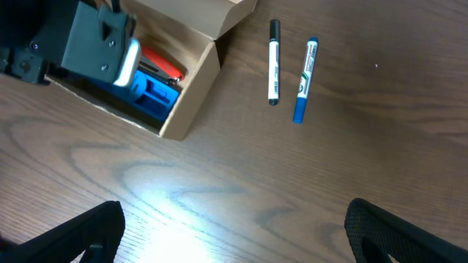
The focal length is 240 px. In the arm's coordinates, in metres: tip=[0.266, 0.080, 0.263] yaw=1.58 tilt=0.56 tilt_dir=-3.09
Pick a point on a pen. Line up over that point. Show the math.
Pen: pixel (273, 71)
Where the gripper would land: (237, 176)
Offset right in the picture ≈ 0.055 m
Offset up in the picture ≈ 0.161 m
Picture right, in the arm's axes = (cos(yaw), sin(yaw)) = (cos(1.58), sin(1.58)) = (-0.009, 1.000)
Picture up, in the arm's axes = (-sin(yaw), cos(yaw)) = (-1.000, -0.009)
Move = offset right × picture right + offset up × picture up = 0.055 × (-0.009, 1.000) + 0.161 × (-1.000, -0.009) = (-0.161, 0.054) m
Target = tip + move = (0.266, 0.080) + (-0.161, 0.054) = (0.105, 0.134) m
Distance to move = √((-0.161)² + 0.054²) = 0.170 m
Already lined up (within 0.02 m)? 0.170 ≥ 0.02, so no
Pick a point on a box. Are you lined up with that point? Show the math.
Box: pixel (180, 25)
Where the gripper would land: (237, 176)
Offset right in the picture ≈ -0.070 m
Offset up in the picture ≈ 0.192 m
Picture right, in the arm's axes = (cos(yaw), sin(yaw)) = (cos(1.58), sin(1.58)) = (-0.009, 1.000)
Picture up, in the arm's axes = (-sin(yaw), cos(yaw)) = (-1.000, -0.009)
Move = offset right × picture right + offset up × picture up = -0.070 × (-0.009, 1.000) + 0.192 × (-1.000, -0.009) = (-0.191, -0.072) m
Target = tip + move = (0.266, 0.080) + (-0.191, -0.072) = (0.075, 0.008) m
Distance to move = √((-0.191)² + (-0.072)²) = 0.204 m
Lined up (within 0.02 m)? 0.204 ≥ 0.02, so no
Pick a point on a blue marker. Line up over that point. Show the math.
Blue marker: pixel (312, 44)
Where the gripper would land: (237, 176)
Offset right in the picture ≈ 0.118 m
Offset up in the picture ≈ 0.207 m
Picture right, in the arm's axes = (cos(yaw), sin(yaw)) = (cos(1.58), sin(1.58)) = (-0.009, 1.000)
Picture up, in the arm's axes = (-sin(yaw), cos(yaw)) = (-1.000, -0.009)
Move = offset right × picture right + offset up × picture up = 0.118 × (-0.009, 1.000) + 0.207 × (-1.000, -0.009) = (-0.208, 0.116) m
Target = tip + move = (0.266, 0.080) + (-0.208, 0.116) = (0.058, 0.196) m
Distance to move = √((-0.208)² + 0.116²) = 0.238 m
Already lined up (within 0.02 m)? 0.238 ≥ 0.02, so no
